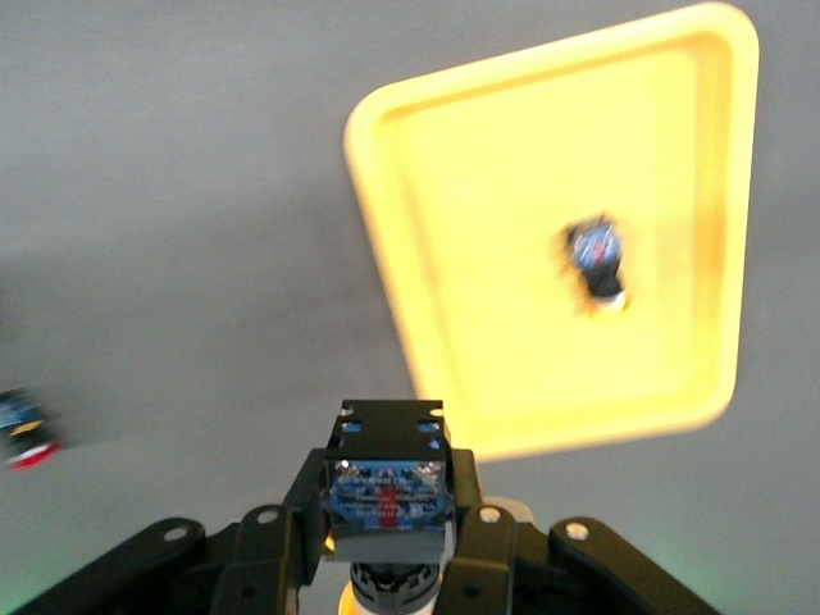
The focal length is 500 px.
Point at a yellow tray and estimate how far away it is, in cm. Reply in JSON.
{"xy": [624, 121], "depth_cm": 34.9}
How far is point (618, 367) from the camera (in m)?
0.447
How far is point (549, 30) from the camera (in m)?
0.325
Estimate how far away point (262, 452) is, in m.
0.517
